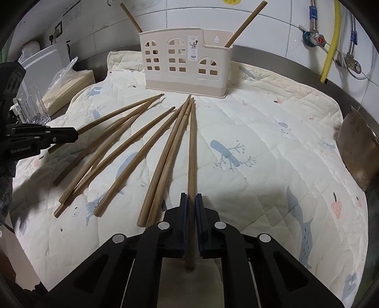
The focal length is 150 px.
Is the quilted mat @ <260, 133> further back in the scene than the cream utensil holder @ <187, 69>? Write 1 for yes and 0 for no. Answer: 0
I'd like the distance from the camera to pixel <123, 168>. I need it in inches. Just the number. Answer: 6
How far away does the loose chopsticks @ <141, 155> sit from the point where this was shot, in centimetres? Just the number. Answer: 16
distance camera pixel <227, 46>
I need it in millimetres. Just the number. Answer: 190
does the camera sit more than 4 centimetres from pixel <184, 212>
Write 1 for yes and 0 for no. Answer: 1
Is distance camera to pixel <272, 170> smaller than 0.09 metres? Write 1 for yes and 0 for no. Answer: 0
